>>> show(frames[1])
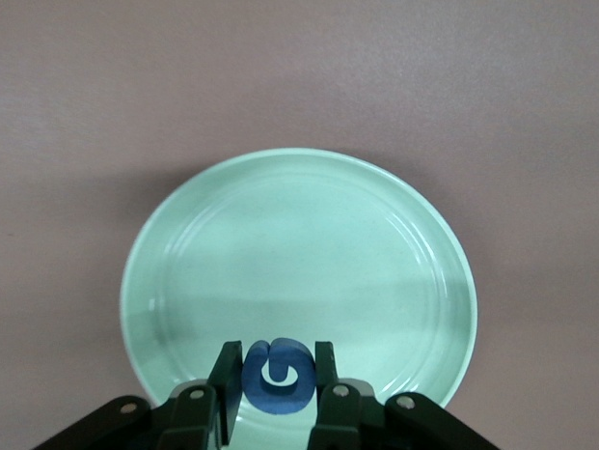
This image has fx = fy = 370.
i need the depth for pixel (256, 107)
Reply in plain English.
About 206 mm.
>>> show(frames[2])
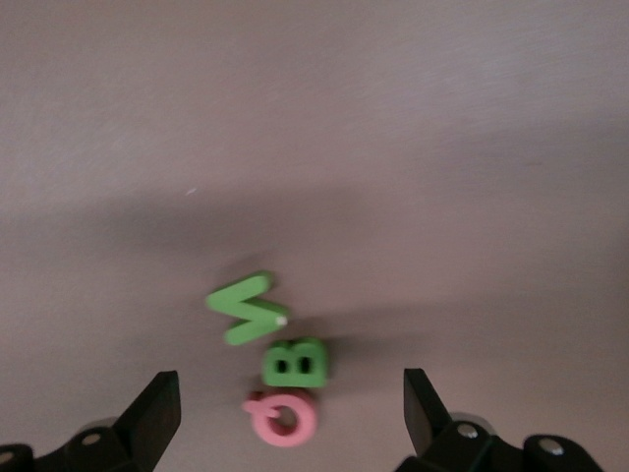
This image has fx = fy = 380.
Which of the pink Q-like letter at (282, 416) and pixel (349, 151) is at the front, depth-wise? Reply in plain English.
I'd say pixel (349, 151).
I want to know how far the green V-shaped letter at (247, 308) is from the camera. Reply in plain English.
I'd say 189 mm.
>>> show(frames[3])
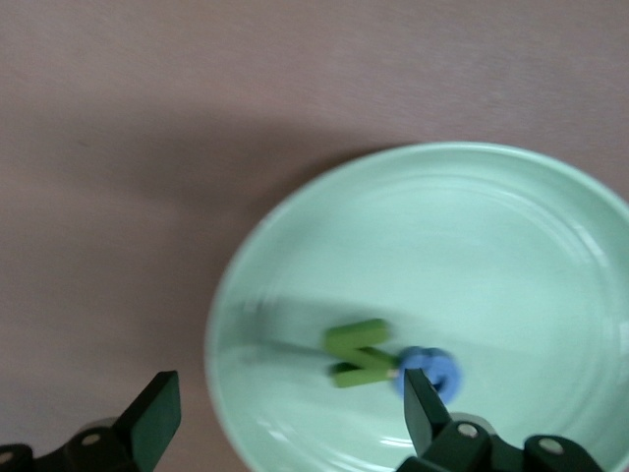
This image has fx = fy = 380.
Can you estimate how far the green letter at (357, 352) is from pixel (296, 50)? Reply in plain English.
Just about 136 mm.
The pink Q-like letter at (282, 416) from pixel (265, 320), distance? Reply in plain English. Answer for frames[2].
They're about 60 mm apart.
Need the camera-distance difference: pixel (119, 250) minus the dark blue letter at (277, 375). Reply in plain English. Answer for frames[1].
85 mm behind.
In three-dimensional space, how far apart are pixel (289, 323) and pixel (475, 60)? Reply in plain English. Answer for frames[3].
Estimated: 141 mm.
